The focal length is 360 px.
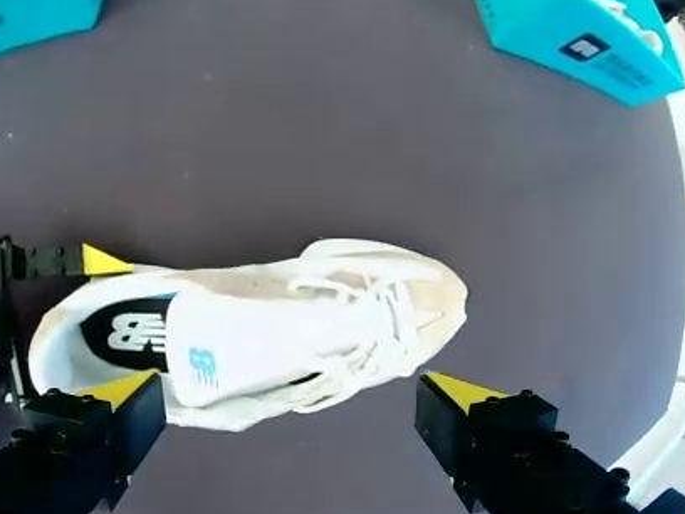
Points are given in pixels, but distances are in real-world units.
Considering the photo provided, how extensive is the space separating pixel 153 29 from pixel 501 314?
16.53 inches

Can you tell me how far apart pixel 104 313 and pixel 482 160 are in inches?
13.43

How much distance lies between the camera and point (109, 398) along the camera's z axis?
7.5cm

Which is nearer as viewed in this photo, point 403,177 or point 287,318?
point 287,318

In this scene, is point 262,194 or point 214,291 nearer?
point 214,291

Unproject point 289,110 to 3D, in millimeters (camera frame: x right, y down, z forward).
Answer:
(-40, -118, 265)

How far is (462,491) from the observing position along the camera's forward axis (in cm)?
7.4

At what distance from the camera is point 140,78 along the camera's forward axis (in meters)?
0.228

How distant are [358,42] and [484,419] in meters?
0.311

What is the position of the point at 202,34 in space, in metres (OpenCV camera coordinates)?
(-0.113, -0.191, 0.242)

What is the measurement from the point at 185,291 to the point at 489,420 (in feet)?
0.472

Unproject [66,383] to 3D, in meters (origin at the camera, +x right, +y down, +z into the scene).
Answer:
(-0.143, 0.070, 0.136)

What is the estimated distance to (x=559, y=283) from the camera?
353 mm

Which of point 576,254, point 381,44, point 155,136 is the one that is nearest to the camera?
point 155,136

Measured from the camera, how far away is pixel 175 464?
0.242m

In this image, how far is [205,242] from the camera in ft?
0.816

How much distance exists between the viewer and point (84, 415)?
0.197ft

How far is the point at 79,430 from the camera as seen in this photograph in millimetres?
55

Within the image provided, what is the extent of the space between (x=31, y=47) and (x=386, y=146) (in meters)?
0.357

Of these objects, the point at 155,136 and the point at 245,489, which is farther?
the point at 245,489

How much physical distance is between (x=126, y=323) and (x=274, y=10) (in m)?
0.285

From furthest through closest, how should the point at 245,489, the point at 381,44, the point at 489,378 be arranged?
1. the point at 489,378
2. the point at 381,44
3. the point at 245,489

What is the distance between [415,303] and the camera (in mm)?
221
